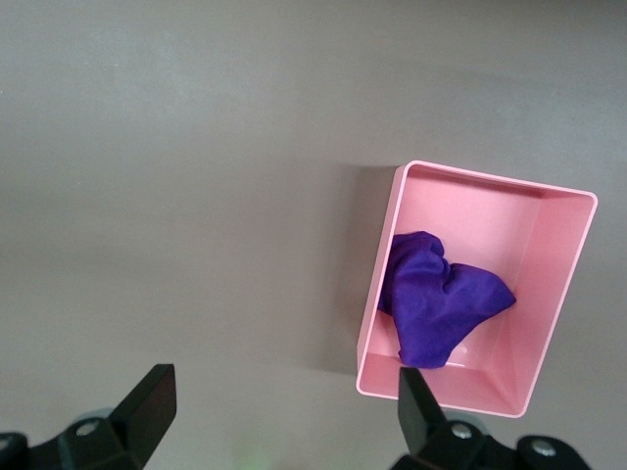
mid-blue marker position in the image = Mid-blue marker not visible
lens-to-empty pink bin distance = No empty pink bin in view
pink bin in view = YES
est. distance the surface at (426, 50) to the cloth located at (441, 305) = 0.358 meters
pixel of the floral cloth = Not in this picture
